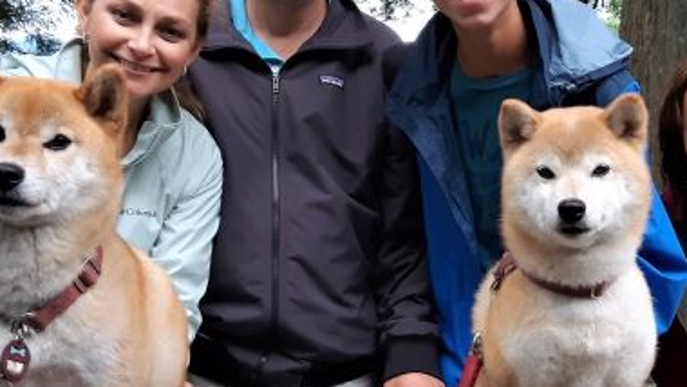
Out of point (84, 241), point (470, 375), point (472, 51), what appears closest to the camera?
point (84, 241)

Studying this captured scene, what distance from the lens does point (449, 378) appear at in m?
2.59

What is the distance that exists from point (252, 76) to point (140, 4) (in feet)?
1.65

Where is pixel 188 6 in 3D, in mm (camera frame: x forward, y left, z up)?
(2158, 318, 386)

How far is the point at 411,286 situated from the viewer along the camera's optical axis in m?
2.60

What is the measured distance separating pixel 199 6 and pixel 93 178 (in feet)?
2.40

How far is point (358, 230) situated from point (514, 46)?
0.60 m

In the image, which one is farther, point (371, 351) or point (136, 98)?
point (371, 351)

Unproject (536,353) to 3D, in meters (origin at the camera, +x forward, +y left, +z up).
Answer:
(1.73, -0.32, -0.27)

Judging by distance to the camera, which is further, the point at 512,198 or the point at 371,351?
the point at 371,351

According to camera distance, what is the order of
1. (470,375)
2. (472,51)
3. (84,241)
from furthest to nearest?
(472,51), (470,375), (84,241)

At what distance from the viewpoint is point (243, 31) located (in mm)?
2636

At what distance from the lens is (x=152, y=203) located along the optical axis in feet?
7.37

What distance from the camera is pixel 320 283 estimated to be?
251cm

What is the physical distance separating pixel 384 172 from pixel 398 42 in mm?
363

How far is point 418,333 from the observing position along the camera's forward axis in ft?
8.32

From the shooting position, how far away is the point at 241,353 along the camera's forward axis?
8.11ft

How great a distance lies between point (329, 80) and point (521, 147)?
2.84 feet

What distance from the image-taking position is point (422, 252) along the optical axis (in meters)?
2.64

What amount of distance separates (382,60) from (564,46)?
55cm

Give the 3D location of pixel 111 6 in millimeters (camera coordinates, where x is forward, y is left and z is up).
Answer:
(2117, 467, 377)

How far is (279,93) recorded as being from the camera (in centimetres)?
255
